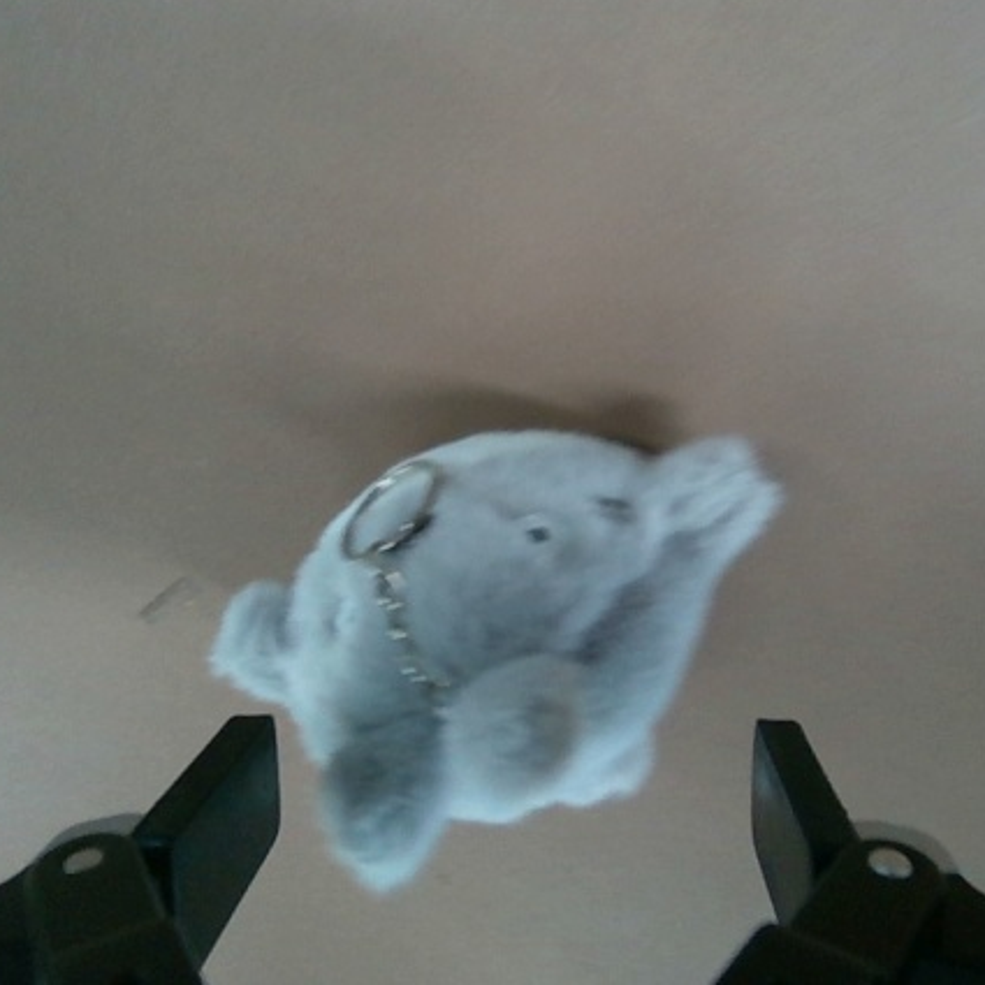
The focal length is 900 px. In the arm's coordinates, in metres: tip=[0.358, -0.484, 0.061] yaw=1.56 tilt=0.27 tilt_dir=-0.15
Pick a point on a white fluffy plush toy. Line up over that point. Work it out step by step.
White fluffy plush toy: pixel (478, 643)
Where the gripper would land: (514, 778)
Error right in the picture ~ -0.007 m
Error up in the picture ~ 0.021 m
Picture right, in the arm's axes = (cos(yaw), sin(yaw)) = (cos(1.56), sin(1.56)) = (0.011, 1.000)
Picture up, in the arm's axes = (-sin(yaw), cos(yaw)) = (-1.000, 0.011)
Move = error right * picture right + error up * picture up = -0.007 * (0.011, 1.000) + 0.021 * (-1.000, 0.011) = (-0.021, -0.007) m
Target = tip + move = (0.358, -0.484) + (-0.021, -0.007) = (0.337, -0.491) m
Distance to move = sqrt((-0.021)**2 + (-0.007)**2) = 0.022 m
Lined up before the move (within 0.02 m)? 0.022 >= 0.02, so no
